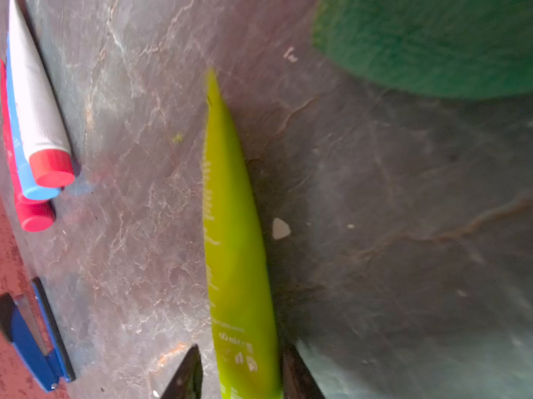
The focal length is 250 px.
Operator: Hey, can you tell me whether the lime tube located at (245, 336) is closer to the camera or farther from it than the fluffy green cloth located at (504, 31)?
Robot: farther
Operator: State whether the fingertips appear to the right or left of the fluffy green cloth located at (504, 31) in the image.
Robot: left
Operator: Quick one: in the image, is the lime tube located at (245, 336) down or up from the fluffy green cloth located at (504, 31)?
Robot: down
Operator: In the photo, does the fluffy green cloth located at (504, 31) lie right or left of the lime tube located at (245, 336)?
Robot: right
